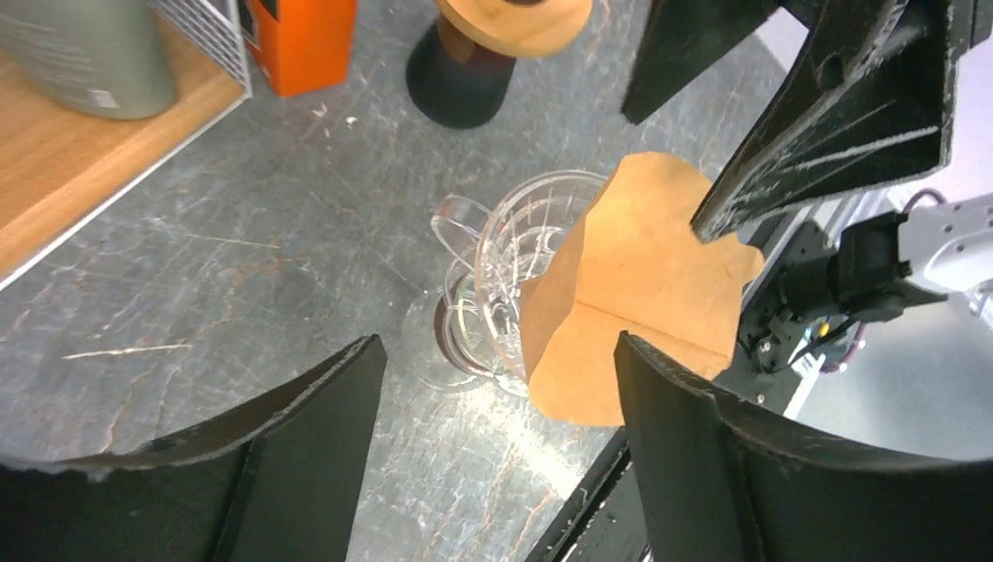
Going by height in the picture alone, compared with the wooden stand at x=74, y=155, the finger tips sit lower.
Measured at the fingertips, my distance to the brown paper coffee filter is 0.064m.
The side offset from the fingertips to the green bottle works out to 0.221m to the left.
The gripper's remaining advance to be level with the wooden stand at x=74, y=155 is 0.193m.
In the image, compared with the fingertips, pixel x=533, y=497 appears lower.
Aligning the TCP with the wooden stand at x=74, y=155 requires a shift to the left.
